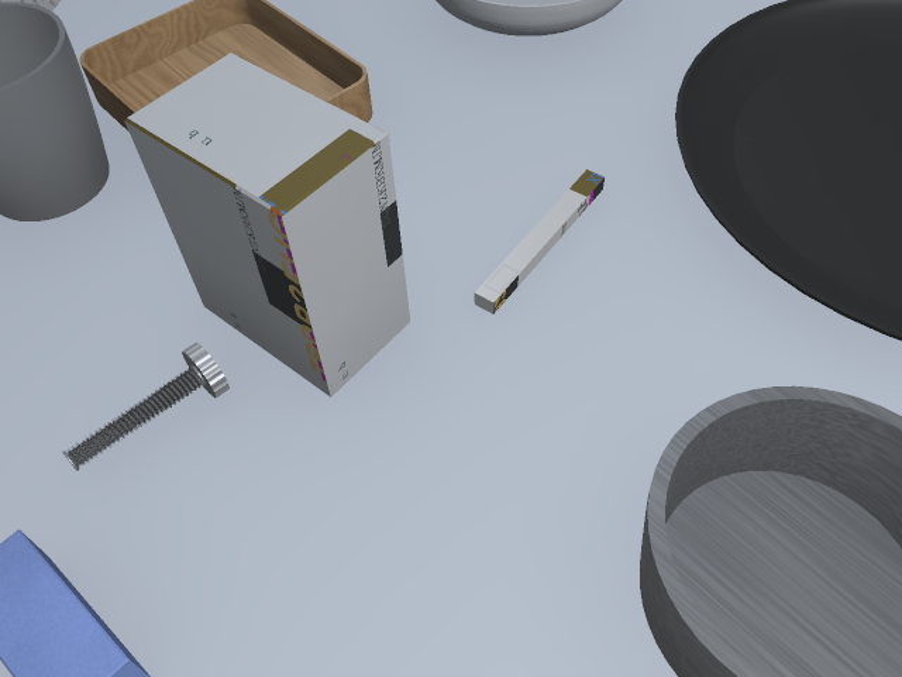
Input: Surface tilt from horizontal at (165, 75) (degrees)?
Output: 0 degrees
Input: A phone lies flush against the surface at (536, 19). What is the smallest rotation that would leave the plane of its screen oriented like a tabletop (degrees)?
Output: 80 degrees
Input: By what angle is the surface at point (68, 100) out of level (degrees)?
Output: 85 degrees
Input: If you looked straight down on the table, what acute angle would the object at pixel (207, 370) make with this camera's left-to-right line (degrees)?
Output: 43 degrees
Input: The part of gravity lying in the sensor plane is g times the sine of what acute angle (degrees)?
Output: 37 degrees
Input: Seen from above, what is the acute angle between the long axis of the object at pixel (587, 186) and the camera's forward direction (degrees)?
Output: 38 degrees
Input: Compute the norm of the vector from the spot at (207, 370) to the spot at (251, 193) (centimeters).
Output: 8cm
